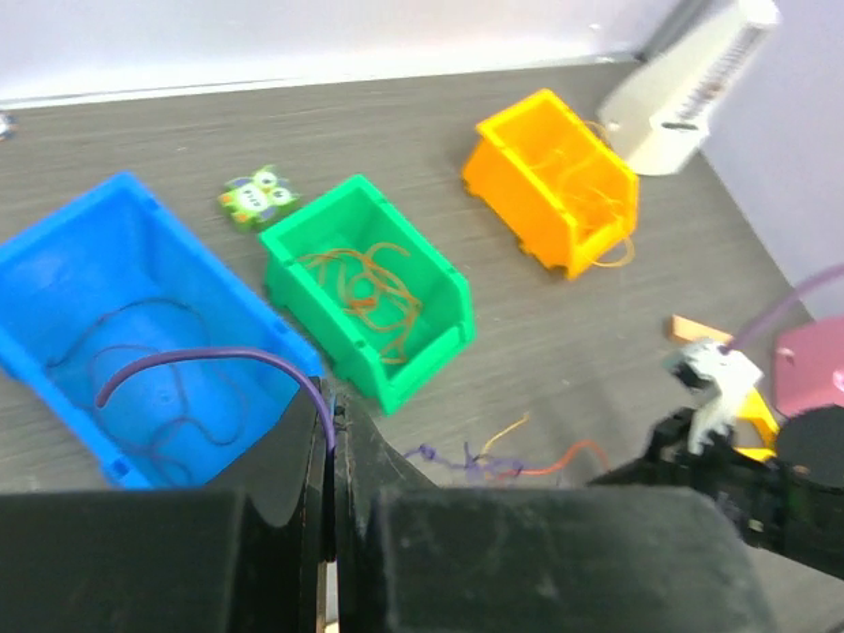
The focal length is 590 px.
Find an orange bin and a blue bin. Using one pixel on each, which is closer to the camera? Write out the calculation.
Orange bin: at (522, 173), depth ≈ 58.9 cm
Blue bin: at (104, 289), depth ≈ 50.4 cm
Depths: 50.4 < 58.9
Answer: blue bin
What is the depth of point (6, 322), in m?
0.429
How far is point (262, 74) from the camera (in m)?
0.665
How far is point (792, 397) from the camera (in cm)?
62.1
